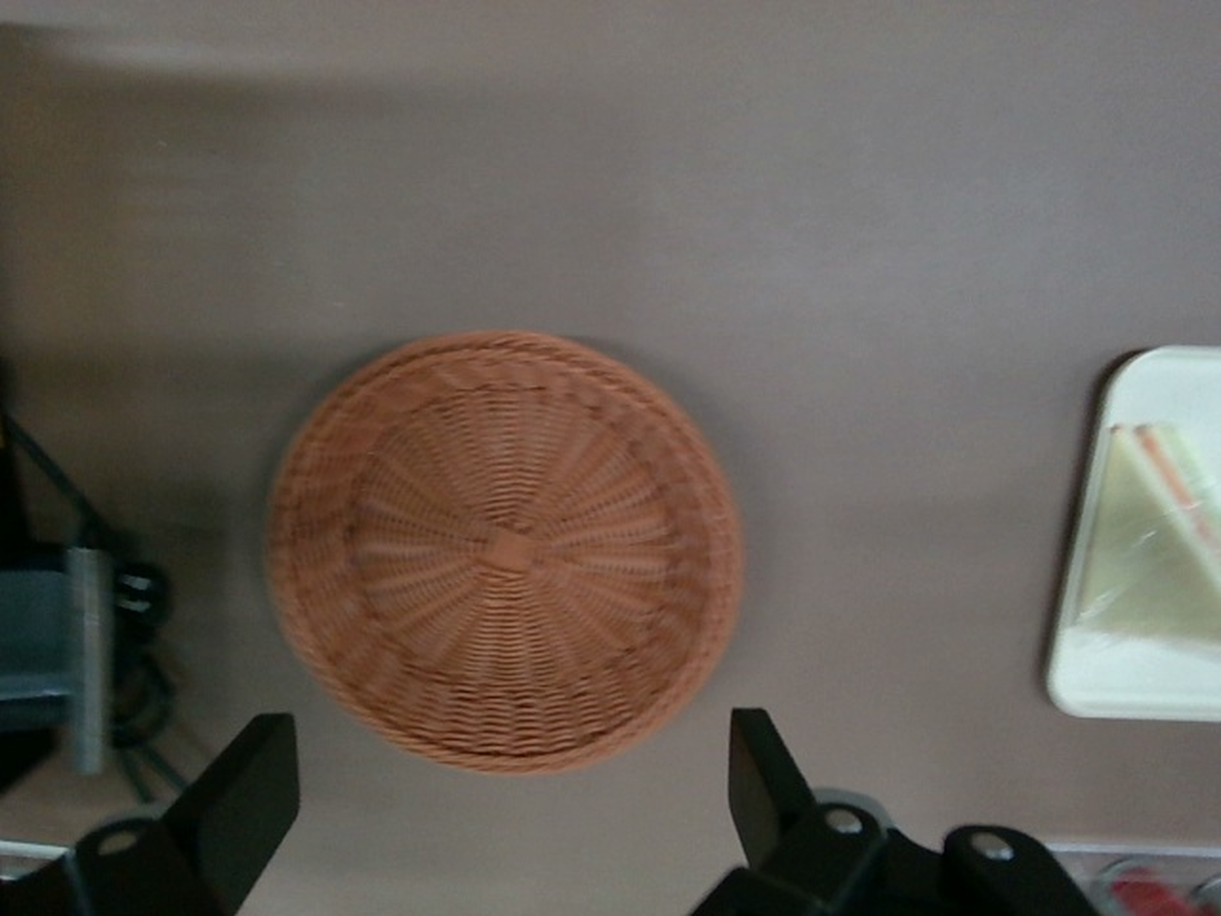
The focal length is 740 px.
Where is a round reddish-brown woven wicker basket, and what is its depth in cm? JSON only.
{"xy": [506, 544], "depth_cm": 50.1}
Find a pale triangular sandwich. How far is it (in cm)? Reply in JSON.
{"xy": [1151, 577], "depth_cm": 51.8}
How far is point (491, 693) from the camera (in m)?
0.524
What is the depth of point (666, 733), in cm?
55.2
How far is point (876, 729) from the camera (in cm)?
55.2
